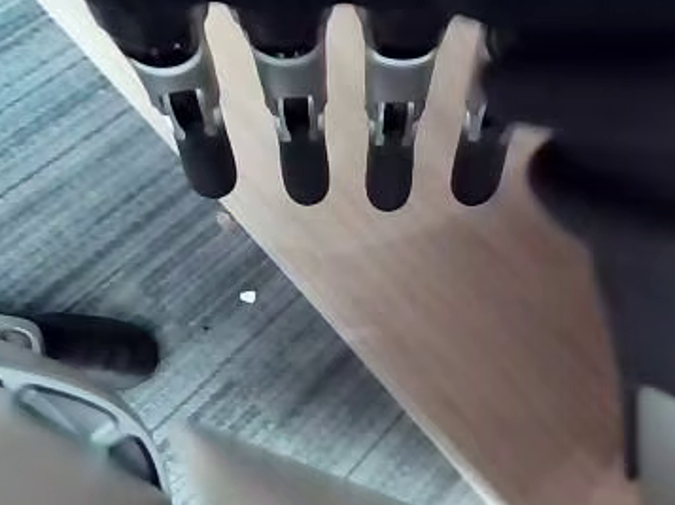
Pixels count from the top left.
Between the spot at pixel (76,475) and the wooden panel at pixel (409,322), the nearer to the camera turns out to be the spot at pixel (76,475).
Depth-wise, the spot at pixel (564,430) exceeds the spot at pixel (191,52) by 49.2 cm.
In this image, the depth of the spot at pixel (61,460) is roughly 15.1 cm.
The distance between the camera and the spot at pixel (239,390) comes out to 58.7 cm.
